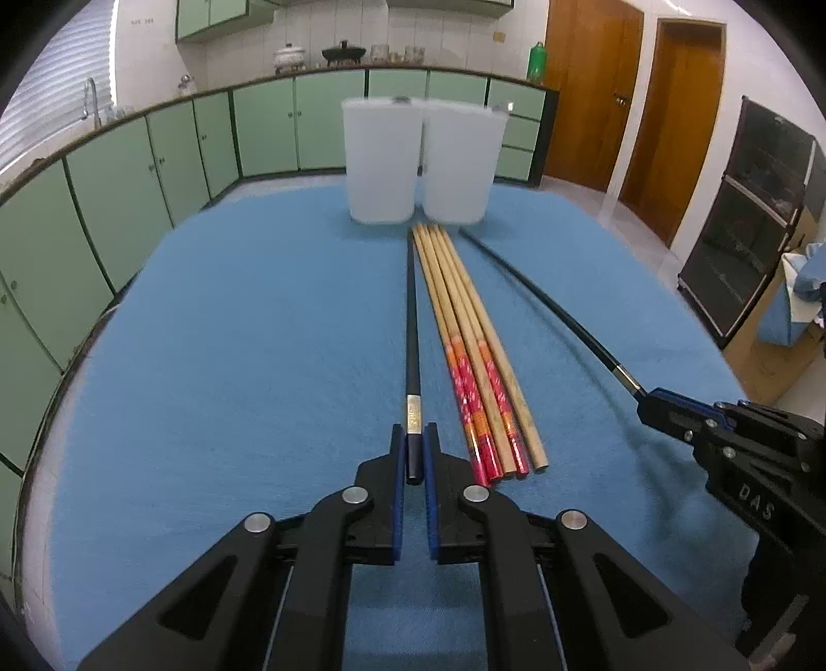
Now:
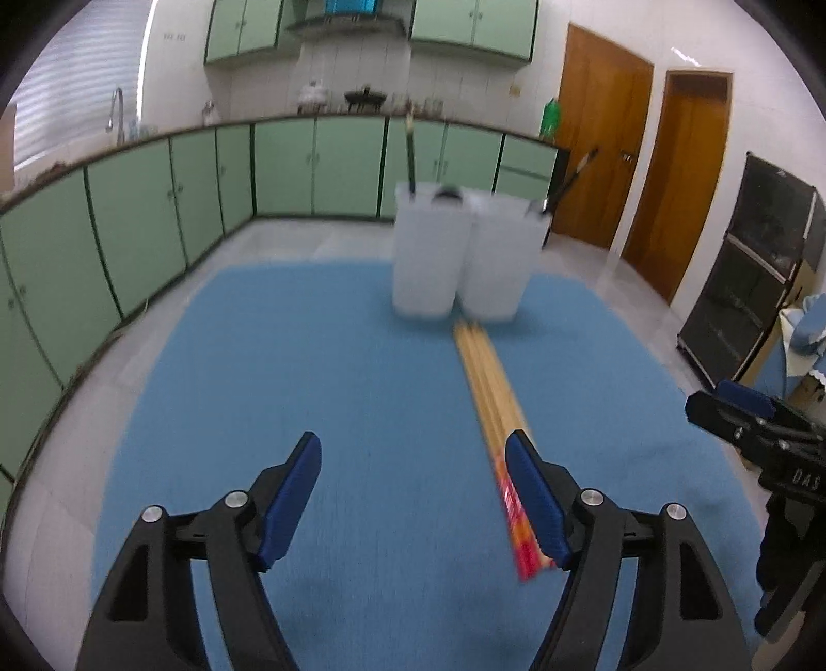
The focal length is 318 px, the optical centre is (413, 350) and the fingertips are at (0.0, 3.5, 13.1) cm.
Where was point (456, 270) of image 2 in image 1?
[412, 172]
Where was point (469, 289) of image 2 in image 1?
[428, 193]
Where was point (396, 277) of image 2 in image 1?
[348, 183]
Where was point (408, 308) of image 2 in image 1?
[364, 216]
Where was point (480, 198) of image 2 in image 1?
[434, 103]
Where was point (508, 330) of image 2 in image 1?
[473, 233]
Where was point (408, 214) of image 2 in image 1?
[354, 114]
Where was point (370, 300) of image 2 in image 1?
[330, 214]
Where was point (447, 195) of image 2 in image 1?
[399, 100]
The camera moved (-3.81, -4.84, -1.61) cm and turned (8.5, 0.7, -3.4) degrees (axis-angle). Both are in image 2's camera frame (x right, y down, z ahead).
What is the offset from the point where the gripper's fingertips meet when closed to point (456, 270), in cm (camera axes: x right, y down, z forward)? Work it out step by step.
Match in image 1: (412, 172)
Lens distortion: too large to triangulate
Estimated depth ≈ 29.8 cm
Right of the camera ≈ 4.2 cm
Down from the camera ≈ -7.8 cm
Offset = (right, down, depth) - fingertips = (4.2, -7.8, 29.8) - (0.0, 3.5, 13.1) = (4.2, -11.3, 16.7) cm
Would closing now pinch that exact spot? no
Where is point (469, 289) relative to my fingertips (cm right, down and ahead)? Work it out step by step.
Match in image 1: (428, 193)
Lens distortion: too large to triangulate
Estimated depth ≈ 32.0 cm
Right of the camera ≈ 5.8 cm
Down from the camera ≈ -6.3 cm
Offset = (right, down, depth) - fingertips = (5.8, -6.3, 32.0) - (0.0, 3.5, 13.1) = (5.8, -9.8, 18.9) cm
Would closing now pinch that exact spot? no
